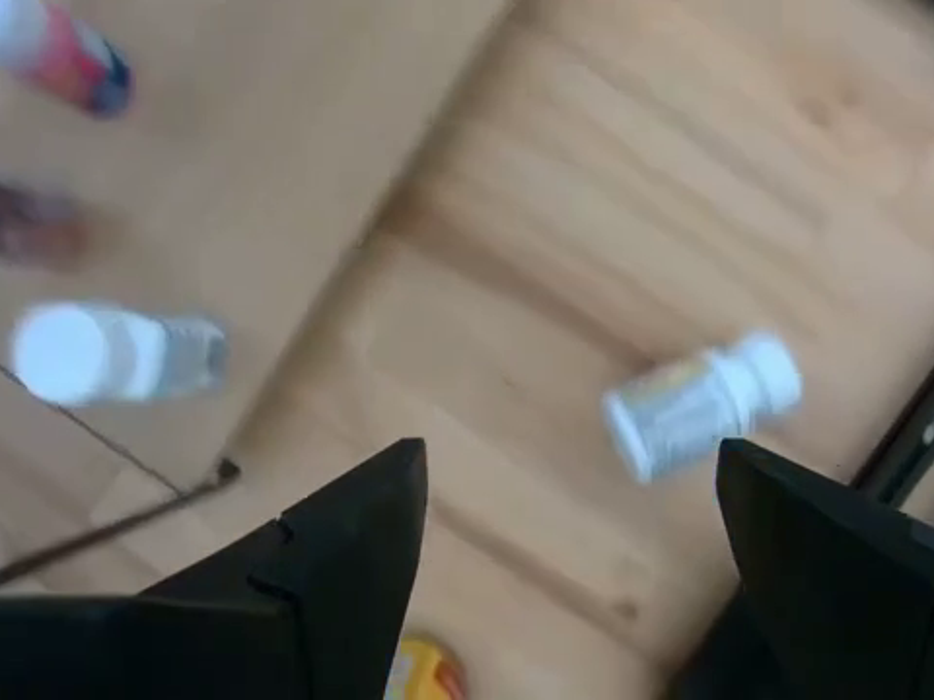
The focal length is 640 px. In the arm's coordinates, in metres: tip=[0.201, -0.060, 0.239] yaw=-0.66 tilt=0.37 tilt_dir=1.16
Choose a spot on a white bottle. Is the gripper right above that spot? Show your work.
White bottle: at (695, 405)
Going straight down, the gripper lands at: (581, 389)
Gap right in the picture ≈ 0.056 m
Gap up in the picture ≈ -0.006 m
Picture right, in the arm's axes = (cos(yaw), sin(yaw)) = (cos(-0.66), sin(-0.66)) = (0.790, -0.613)
Picture up, in the arm's axes = (-sin(yaw), cos(yaw)) = (0.613, 0.790)
Move = gap right * picture right + gap up * picture up = 0.056 * (0.790, -0.613) + (-0.006) * (0.613, 0.790) = (0.041, -0.039) m
New position = tip + move = (0.201, -0.060) + (0.041, -0.039) = (0.242, -0.099) m
Distance to move = sqrt(0.041^2 + (-0.039)^2) = 0.057 m
Lined up (within 0.02 m)? 0.057 >= 0.02, so no
